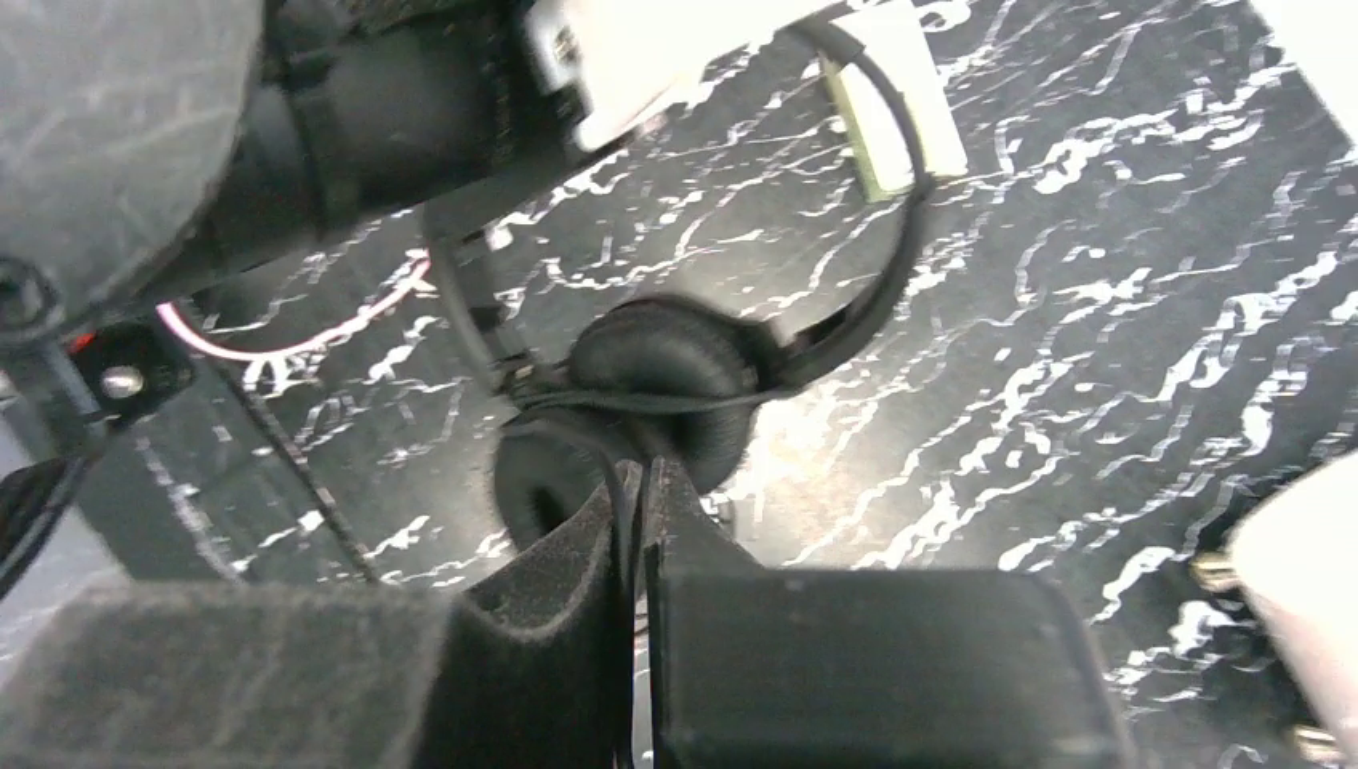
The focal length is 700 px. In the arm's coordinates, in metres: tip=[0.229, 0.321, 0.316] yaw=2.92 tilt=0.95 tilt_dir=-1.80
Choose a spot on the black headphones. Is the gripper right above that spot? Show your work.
Black headphones: at (662, 383)
Spot straight below the gripper: (660, 455)
Error right in the picture ~ 0.004 m
Error up in the picture ~ 0.025 m
Picture right, in the arm's axes = (cos(yaw), sin(yaw)) = (cos(2.92), sin(2.92)) = (-0.976, 0.220)
Picture up, in the arm's axes = (-sin(yaw), cos(yaw)) = (-0.220, -0.976)
Move = error right * picture right + error up * picture up = 0.004 * (-0.976, 0.220) + 0.025 * (-0.220, -0.976) = (-0.009, -0.024) m
Goal = tip + move = (0.229, 0.321) + (-0.009, -0.024) = (0.220, 0.297) m
Distance to move = sqrt((-0.009)**2 + (-0.024)**2) = 0.026 m
Lined up (within 0.02 m)? 0.026 >= 0.02, so no
